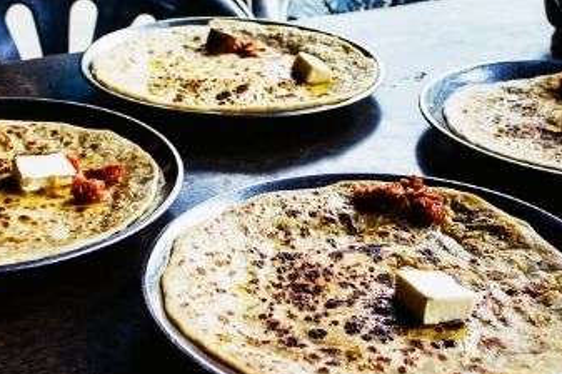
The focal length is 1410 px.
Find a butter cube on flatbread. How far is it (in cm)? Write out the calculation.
Pixel: (432, 296)
Opposite edges: (394, 283), (474, 309)
Apparent size = √((474 − 394)² + (309 − 283)²) = 84 px
True size ≈ 4.7 cm
Depth = focal length × true size / apparent size = 1410 × 4.7 / 84 = 78.9 cm
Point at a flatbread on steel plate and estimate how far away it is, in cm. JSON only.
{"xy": [349, 316], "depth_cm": 78.4}
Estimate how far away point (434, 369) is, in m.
0.741
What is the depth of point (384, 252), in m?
0.844
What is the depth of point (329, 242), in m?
0.848
